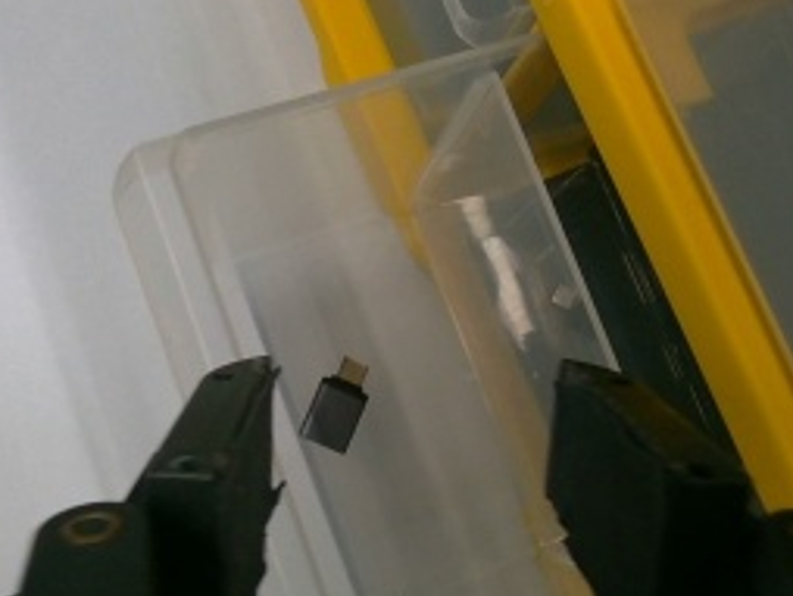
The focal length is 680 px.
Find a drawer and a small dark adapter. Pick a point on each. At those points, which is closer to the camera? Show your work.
Drawer: at (373, 219), depth ≈ 23.6 cm
Small dark adapter: at (338, 410), depth ≈ 19.2 cm
Comparison: 19.2 < 23.6
Closer to the camera: small dark adapter
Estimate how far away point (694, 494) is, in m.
0.070
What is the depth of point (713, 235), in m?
0.119
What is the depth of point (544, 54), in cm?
14.1
